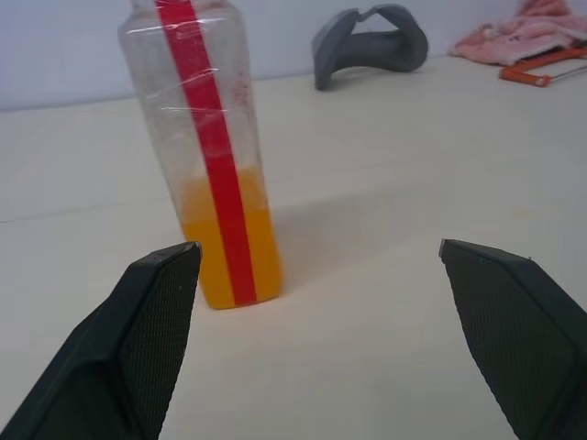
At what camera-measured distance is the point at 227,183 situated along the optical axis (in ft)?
0.522

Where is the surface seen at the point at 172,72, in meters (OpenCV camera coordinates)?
(-0.044, -0.055, 0.132)

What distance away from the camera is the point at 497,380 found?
0.078 metres

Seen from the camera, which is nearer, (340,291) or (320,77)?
(340,291)

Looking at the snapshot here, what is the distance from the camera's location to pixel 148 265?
7.7 cm

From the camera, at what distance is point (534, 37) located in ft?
1.913

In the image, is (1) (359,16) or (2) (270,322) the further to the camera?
(1) (359,16)

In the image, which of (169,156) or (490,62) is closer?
(169,156)

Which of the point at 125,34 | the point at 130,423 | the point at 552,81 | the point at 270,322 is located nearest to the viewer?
the point at 130,423

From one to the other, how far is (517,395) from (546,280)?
0.077 feet

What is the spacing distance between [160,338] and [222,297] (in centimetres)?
11.7

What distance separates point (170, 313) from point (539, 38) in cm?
72.6

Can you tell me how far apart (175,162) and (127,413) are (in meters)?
0.109

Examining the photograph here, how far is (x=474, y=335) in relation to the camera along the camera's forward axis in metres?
0.087

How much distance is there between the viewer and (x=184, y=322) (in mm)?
89

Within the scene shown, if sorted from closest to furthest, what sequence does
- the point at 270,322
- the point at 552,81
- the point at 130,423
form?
the point at 130,423, the point at 270,322, the point at 552,81

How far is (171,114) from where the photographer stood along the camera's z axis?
0.459 feet

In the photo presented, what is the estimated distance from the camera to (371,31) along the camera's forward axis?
0.533m

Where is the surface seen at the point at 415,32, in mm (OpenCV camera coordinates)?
(173, -271, 511)

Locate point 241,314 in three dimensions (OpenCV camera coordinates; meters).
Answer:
(-0.027, 0.047, 0.187)

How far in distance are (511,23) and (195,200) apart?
0.710m

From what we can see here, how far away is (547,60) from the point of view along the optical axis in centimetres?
52.8
